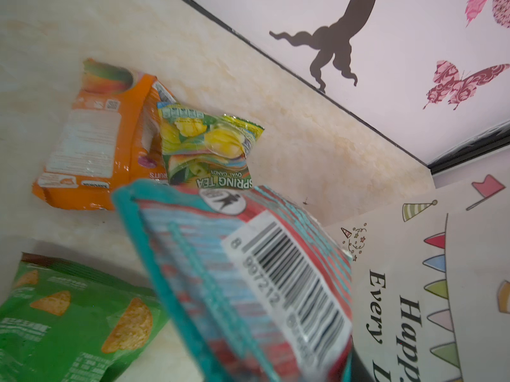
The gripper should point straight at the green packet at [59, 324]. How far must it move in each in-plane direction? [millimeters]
Depth aside, aligning with the green packet at [59, 324] needs a move of 144 millimetres left and 50 millimetres down.

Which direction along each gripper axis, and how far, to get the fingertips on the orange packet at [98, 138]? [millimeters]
For the tool tip to get to the orange packet at [98, 138], move it 180 millimetres left, 30 millimetres up and 144 millimetres forward.

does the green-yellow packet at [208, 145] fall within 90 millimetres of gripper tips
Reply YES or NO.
NO

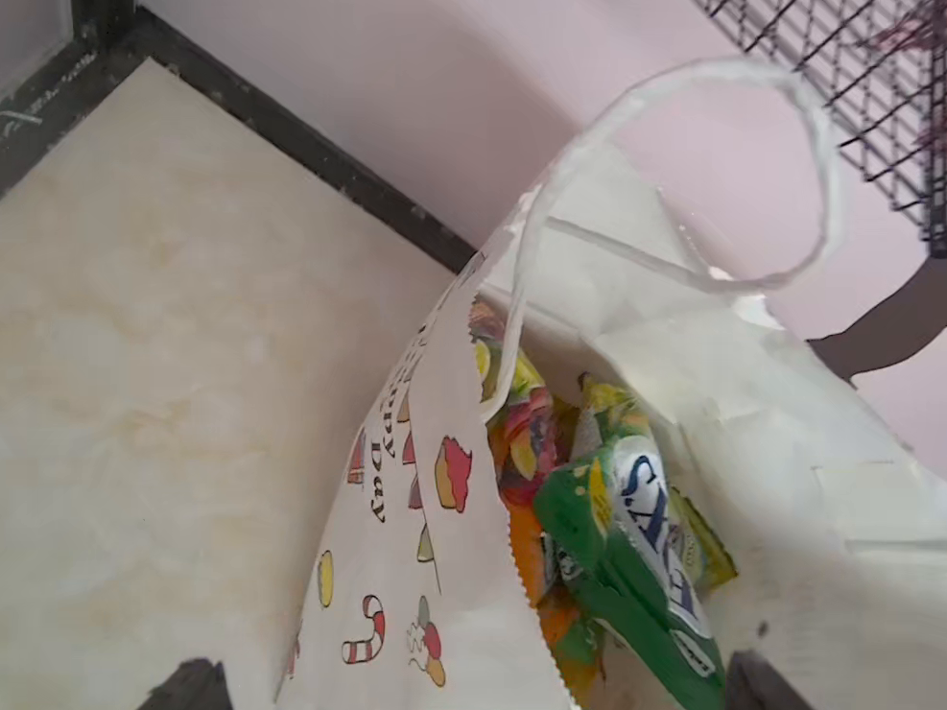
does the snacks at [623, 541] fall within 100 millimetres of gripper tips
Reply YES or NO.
NO

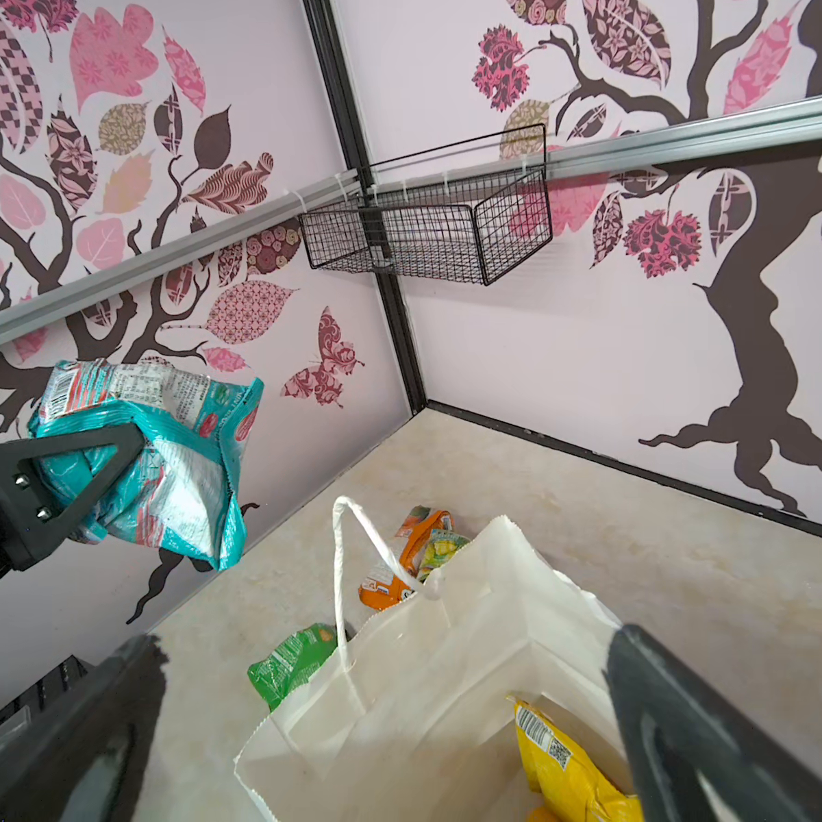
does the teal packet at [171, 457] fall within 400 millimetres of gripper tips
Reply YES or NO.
YES

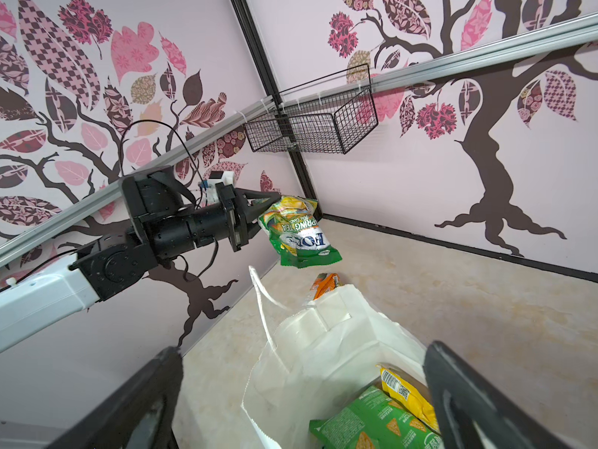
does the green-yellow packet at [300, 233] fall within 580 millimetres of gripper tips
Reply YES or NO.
YES

